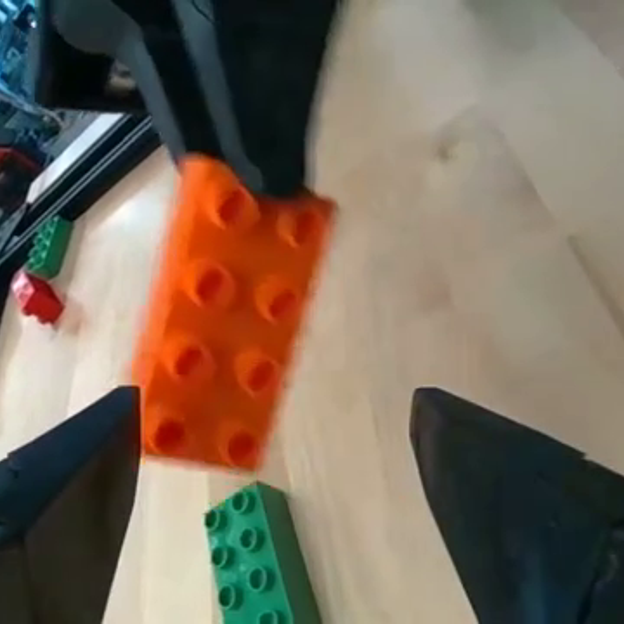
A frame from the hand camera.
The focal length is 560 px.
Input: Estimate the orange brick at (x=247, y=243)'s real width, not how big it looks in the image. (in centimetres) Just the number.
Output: 3.0
